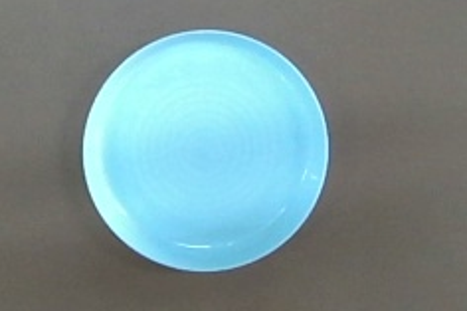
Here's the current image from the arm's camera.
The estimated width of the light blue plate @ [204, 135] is 184 mm.
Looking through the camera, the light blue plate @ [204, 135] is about 587 mm away.
